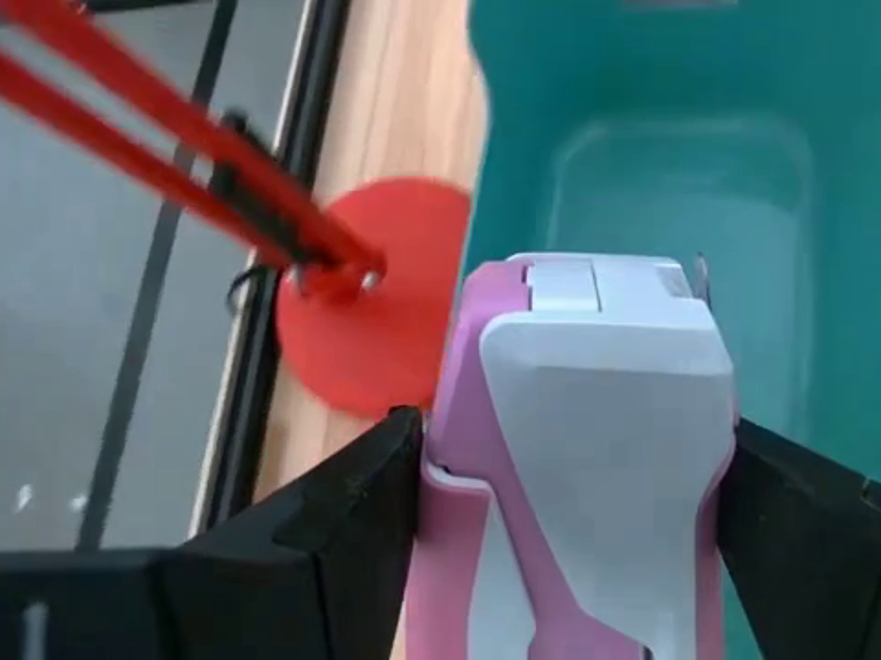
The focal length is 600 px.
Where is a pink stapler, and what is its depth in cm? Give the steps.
Pixel: (582, 437)
Endpoints: (424, 452), (725, 469)
Size in the image = sqrt((725 - 424)^2 + (469 - 452)^2) = 301 px
Actual size: about 4.3 cm
Distance = focal length * actual size / size in the image = 600 * 4.3 / 301 = 8.6 cm
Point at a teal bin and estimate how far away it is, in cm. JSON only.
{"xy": [733, 131], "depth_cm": 33.2}
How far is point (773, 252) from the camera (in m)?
0.31
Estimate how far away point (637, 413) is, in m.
0.08
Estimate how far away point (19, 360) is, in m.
1.62
